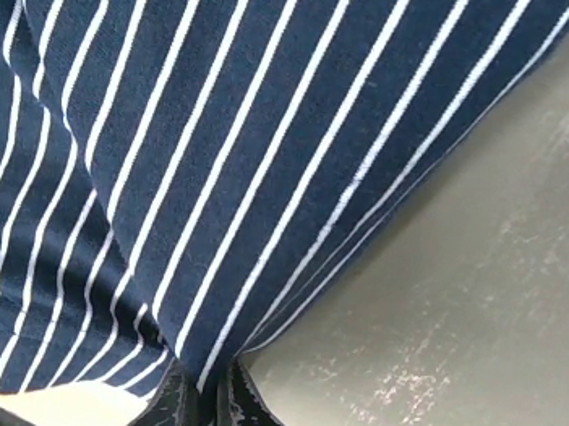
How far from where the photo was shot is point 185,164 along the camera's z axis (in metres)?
0.12

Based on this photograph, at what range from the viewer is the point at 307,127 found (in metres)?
0.11

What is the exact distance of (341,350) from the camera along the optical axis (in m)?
0.14

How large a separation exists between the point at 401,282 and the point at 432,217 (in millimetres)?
15

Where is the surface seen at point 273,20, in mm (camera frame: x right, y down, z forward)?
(-2, -31, 106)

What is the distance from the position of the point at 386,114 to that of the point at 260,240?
3.2cm

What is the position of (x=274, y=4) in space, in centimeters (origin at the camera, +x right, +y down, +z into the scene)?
(-0.2, -3.3, 10.5)

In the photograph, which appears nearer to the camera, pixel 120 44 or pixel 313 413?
pixel 120 44

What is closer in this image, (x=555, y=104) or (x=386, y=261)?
(x=555, y=104)

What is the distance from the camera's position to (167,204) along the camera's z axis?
0.12 metres

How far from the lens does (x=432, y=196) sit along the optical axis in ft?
0.39

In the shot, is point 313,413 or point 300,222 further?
point 313,413

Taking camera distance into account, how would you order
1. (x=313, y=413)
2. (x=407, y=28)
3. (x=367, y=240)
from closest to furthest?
1. (x=407, y=28)
2. (x=367, y=240)
3. (x=313, y=413)

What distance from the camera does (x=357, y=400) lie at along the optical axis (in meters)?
0.14

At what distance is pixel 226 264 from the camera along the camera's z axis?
12.3 centimetres

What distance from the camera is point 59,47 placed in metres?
0.12

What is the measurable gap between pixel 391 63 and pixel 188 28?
0.113 feet

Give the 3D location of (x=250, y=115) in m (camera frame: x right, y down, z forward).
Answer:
(-0.006, -0.017, 0.113)

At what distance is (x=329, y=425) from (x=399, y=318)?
0.121 feet

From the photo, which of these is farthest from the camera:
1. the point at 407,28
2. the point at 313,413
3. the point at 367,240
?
the point at 313,413

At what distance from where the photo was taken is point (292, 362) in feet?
0.47

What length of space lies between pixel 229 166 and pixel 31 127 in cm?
4.5
